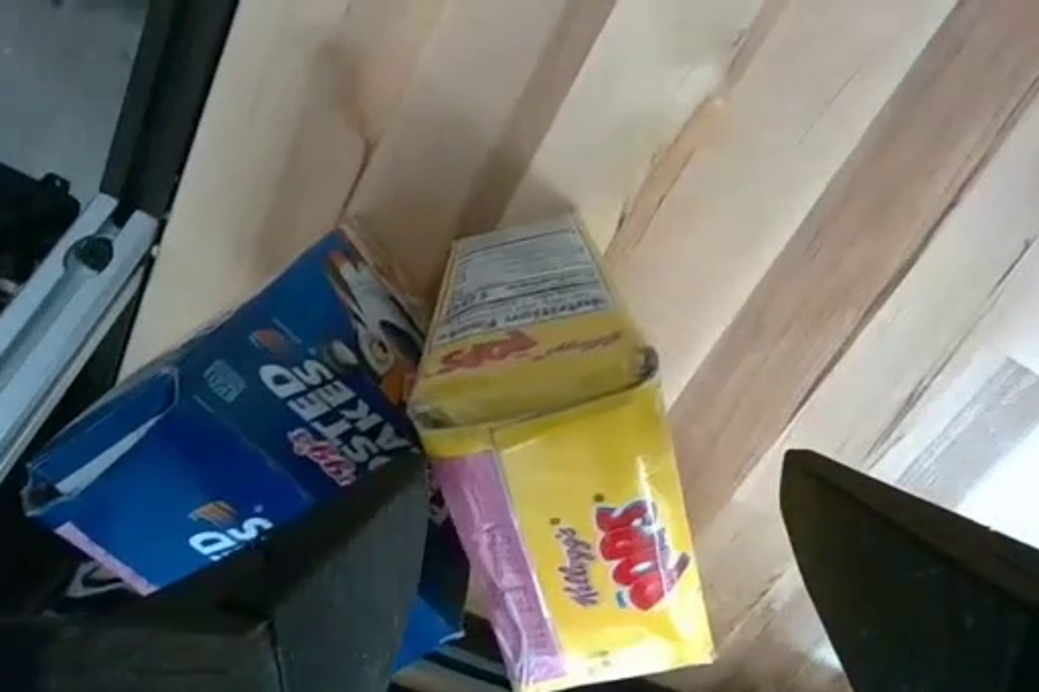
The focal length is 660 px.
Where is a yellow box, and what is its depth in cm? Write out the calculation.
Location: (539, 415)
Endpoints: (438, 479), (669, 433)
Apparent size = √((669 - 438)² + (479 - 433)²) = 236 px
Actual size ≈ 3.7 cm
Distance from the camera = focal length × actual size / apparent size = 660 × 3.7 / 236 = 10.3 cm
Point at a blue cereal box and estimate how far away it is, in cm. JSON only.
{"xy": [250, 425], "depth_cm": 10.7}
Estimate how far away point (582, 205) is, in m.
0.210
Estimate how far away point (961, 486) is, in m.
0.261
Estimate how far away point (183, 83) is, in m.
0.190
